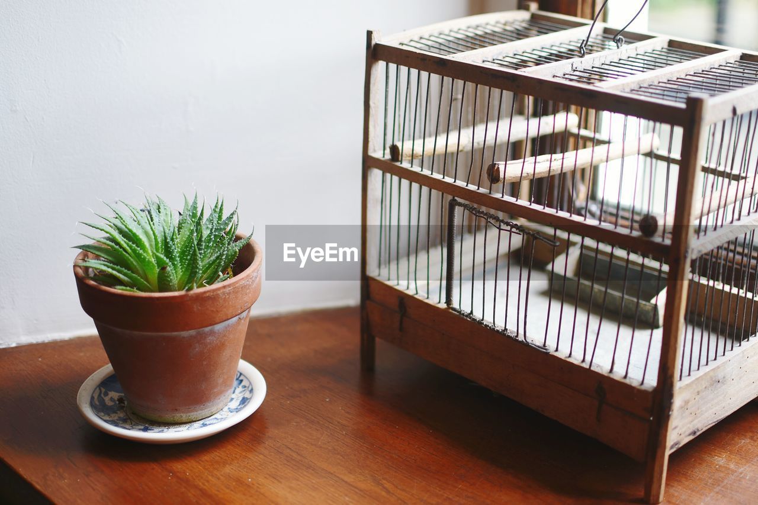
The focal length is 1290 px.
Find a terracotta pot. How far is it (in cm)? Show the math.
Pixel: (175, 339)
Endpoints: (108, 359), (248, 318)
Span in pixels = √((248 - 108)² + (359 - 318)²) = 146 px
Real span ≈ 10.1 cm
Depth = focal length · real span / span in pixels = 1290 · 10.1 / 146 = 89.2 cm
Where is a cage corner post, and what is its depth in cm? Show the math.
Pixel: (674, 301)
Endpoints: (654, 501), (696, 95)
Span in pixels = √((696 - 654)² + (501 - 95)²) = 408 px
Real span ≈ 25.9 cm
Depth = focal length · real span / span in pixels = 1290 · 25.9 / 408 = 81.9 cm
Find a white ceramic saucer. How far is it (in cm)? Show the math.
Pixel: (142, 429)
Endpoints: (80, 411), (260, 405)
Span in pixels = √((260 - 80)² + (411 - 405)²) = 180 px
Real span ≈ 13.1 cm
Depth = focal length · real span / span in pixels = 1290 · 13.1 / 180 = 93.9 cm
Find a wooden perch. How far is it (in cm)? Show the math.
Pixel: (479, 138)
Endpoints: (389, 153), (578, 118)
Span in pixels = √((578 - 389)² + (153 - 118)²) = 192 px
Real span ≈ 14.9 cm
Depth = focal length · real span / span in pixels = 1290 · 14.9 / 192 = 100.1 cm
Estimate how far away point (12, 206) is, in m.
1.02
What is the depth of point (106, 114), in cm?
103.5
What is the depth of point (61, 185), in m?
1.03
